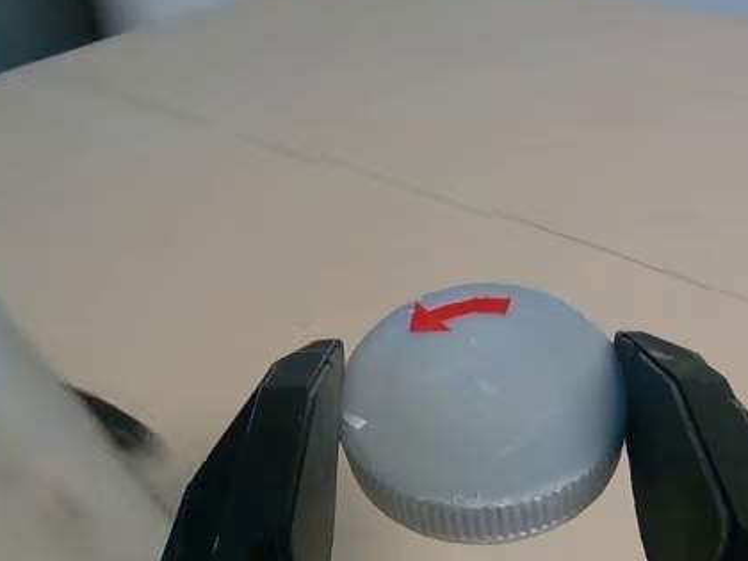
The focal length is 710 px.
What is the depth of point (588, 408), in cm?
11.4
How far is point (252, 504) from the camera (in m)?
0.083
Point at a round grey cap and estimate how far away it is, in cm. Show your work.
Location: (483, 426)
Endpoints: (344, 413), (626, 413)
Apparent span = 626 - 344 = 282 px
Real span ~ 4.7 cm
Distance from the camera = focal length * real span / apparent span = 710 * 4.7 / 282 = 11.8 cm
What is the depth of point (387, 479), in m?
0.111
